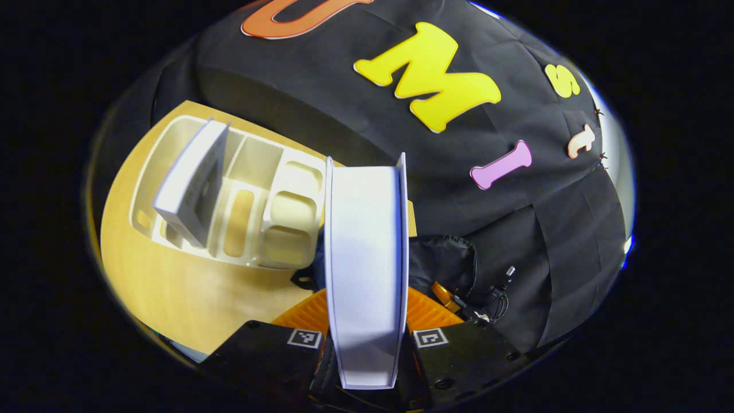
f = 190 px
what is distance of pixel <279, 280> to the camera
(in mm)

360

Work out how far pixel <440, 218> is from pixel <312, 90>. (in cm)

73.6

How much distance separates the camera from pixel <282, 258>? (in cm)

29.1

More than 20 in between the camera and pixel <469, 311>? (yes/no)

No

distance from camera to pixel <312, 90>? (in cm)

36.7

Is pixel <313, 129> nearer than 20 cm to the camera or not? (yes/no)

No

